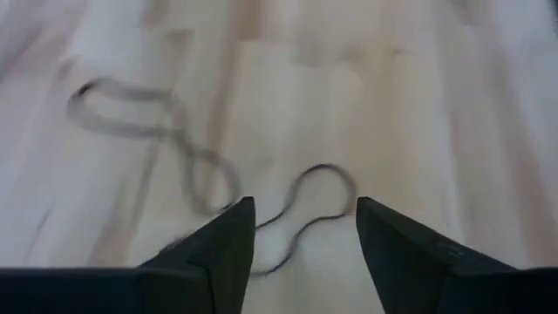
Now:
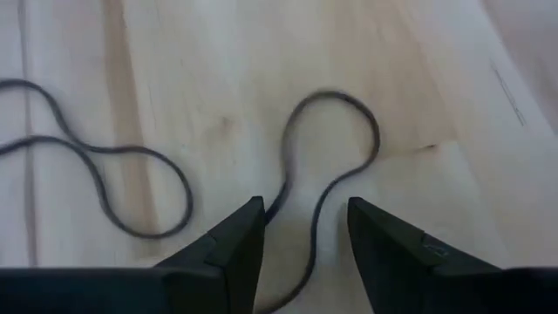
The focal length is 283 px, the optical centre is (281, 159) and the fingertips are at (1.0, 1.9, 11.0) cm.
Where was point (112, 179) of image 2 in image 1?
[196, 170]
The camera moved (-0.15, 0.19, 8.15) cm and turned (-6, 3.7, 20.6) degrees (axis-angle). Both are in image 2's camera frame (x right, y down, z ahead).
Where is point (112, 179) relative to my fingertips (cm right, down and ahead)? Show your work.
Match in image 1: (196, 170)
Lens distortion: small
With the camera's turn undone = (196, 170) rotated by (6, -3.7, -20.6) degrees = (181, 174)
Shift in x = 181 − 112 = 69 px
Pixels from centre = 181 − 281 = -100 px
Depth = (focal length × move right − pixels from centre × move ahead) ÷ shift = (283 × (-0.15) − (-100) × 8.15) ÷ 69 = (-42.45 − (-815)) ÷ 69 = 772.55 ÷ 69 = 11.2 cm
Right of the camera = (x − centre x) × depth ÷ focal length = (112 − 281) × 11.2 ÷ 283 = -6.7 cm
Down from the camera = (y − centre y) × depth ÷ focal length = (179 − 159) × 11.2 ÷ 283 = 0.8 cm
From the fingertips = (right, down, depth) − fingertips = (-6.7, 0.8, 11.2) − (1.0, 1.9, 11.0) = (-7.7, -1.1, 0.2) cm
Is that point where the fingertips would close? no
